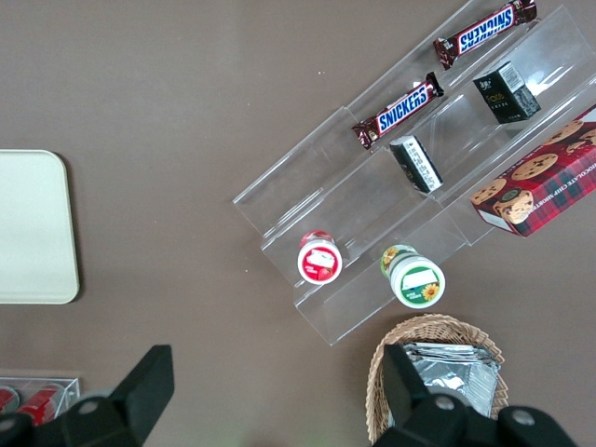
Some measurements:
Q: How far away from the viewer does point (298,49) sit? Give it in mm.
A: about 552 millimeters
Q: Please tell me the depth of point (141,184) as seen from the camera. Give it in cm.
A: about 58.8 centimeters
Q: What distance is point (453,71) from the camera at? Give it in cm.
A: about 54.8 centimeters
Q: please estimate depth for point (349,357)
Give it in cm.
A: about 65.2 centimeters
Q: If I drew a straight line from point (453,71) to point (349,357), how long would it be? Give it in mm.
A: about 493 millimeters
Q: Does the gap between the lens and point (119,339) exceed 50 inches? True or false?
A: false
